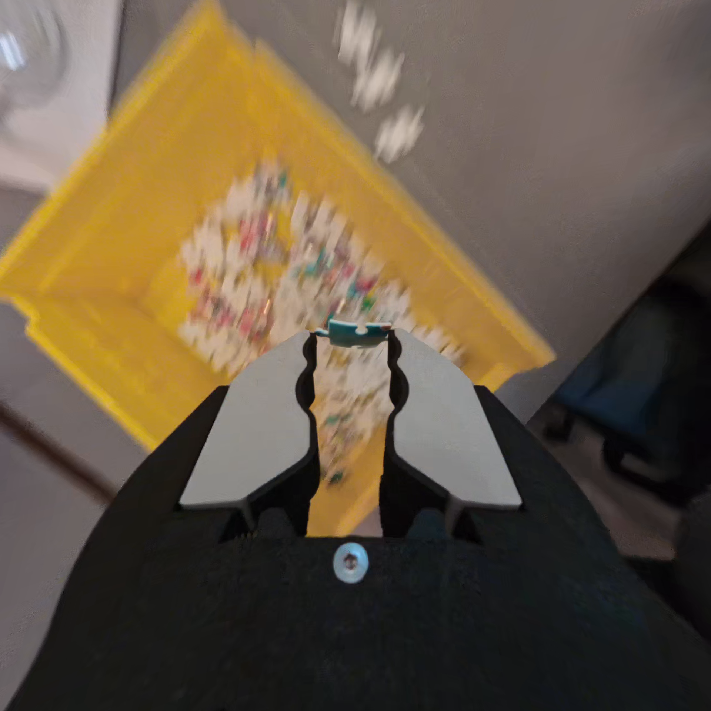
**Question:** Depth estimate for point <569, 54>, please. Measure in cm. Reply in plain English.
**Answer:** The distance from the camera to point <569, 54> is 25.1 cm.

**Question:** Please determine how far apart point <643, 460> and point <244, 205> are. Measure in cm. Reply in plain English.
**Answer:** Going straight from point <643, 460> to point <244, 205> covers 60.6 cm.

**Question:** camera to point <244, 205> distance pls
Measure in cm. Reply in plain English.
**Answer:** Measured from the camera, point <244, 205> is 26.5 cm away.

**Question:** Camera-to-point <643, 460> range? Measure in cm. Reply in plain English.
**Answer:** The scene depth at point <643, 460> is 42.6 cm.

**Question:** need distance point <548, 88> to point <161, 301>
Measure in cm. Reply in plain English.
**Answer:** A string stretched from point <548, 88> to point <161, 301> would measure 39.0 cm.

**Question:** From where this photo was taken, how far away is point <705, 644>? Measure in cm. Reply in plain English.
**Answer:** The range from the camera to point <705, 644> is 18.4 cm.

**Question:** Where along the depth axis is point <60, 549>, counting from the camera? Measure in cm. Reply in plain English.
**Answer:** Relative to the camera, point <60, 549> sits at a depth of 30.5 cm.

